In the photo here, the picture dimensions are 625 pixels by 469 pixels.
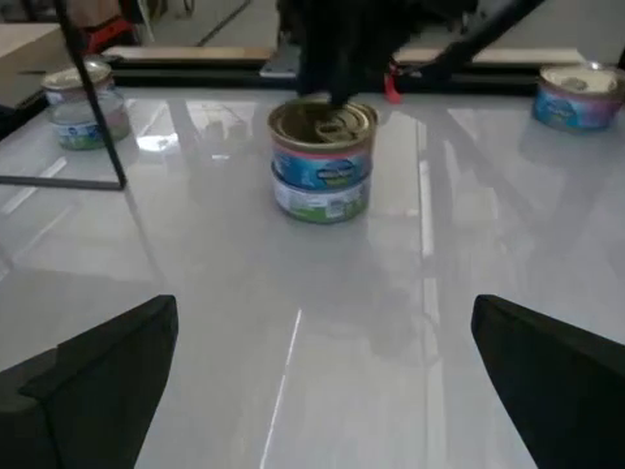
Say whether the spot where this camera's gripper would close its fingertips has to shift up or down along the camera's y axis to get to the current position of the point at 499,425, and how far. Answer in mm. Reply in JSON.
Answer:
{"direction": "down", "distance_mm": 80}

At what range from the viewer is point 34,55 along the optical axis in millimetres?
281

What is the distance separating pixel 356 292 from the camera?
296 mm

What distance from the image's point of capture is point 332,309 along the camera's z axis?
284 millimetres

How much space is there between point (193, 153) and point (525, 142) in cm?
34.7

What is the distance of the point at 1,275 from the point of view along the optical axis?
1.021ft

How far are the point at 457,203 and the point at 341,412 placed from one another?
0.216 meters

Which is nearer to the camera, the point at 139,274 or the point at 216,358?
the point at 216,358

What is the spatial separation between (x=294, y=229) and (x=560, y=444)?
27.8cm

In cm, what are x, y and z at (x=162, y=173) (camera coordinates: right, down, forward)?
(-15.1, -6.1, 41.5)

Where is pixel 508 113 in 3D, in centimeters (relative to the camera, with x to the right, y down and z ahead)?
(22.4, -13.8, 49.6)

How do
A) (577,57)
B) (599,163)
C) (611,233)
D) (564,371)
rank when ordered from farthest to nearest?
(577,57) → (599,163) → (611,233) → (564,371)

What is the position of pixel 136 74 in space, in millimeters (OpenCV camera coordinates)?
(-251, -227, 585)

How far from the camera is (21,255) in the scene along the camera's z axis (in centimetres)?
32.8

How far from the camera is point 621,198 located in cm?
37.4

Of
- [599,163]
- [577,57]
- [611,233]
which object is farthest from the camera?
[577,57]

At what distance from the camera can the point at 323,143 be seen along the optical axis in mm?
308

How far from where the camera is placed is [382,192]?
0.386m

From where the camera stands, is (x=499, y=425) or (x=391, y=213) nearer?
(x=499, y=425)

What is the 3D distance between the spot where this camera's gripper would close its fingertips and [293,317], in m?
0.174

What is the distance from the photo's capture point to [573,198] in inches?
14.75

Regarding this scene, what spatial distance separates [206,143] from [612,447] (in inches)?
17.49

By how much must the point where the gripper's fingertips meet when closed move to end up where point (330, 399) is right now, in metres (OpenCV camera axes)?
(0.006, 0.072, 0.125)

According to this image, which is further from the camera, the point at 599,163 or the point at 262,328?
the point at 599,163

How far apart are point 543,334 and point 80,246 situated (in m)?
0.345

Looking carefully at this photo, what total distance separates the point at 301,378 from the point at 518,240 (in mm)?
204

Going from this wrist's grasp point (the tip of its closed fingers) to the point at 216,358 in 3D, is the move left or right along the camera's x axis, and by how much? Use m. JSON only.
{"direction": "left", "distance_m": 0.063}
